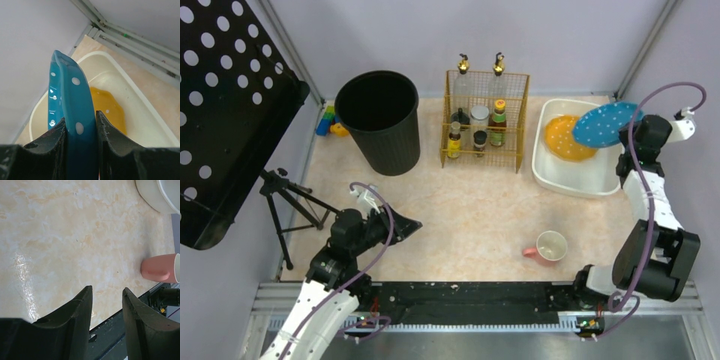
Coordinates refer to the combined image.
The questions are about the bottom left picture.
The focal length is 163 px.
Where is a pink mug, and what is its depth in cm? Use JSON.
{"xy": [162, 268], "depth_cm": 42.9}
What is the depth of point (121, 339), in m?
0.388
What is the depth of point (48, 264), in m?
0.256
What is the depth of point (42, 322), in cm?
7.1
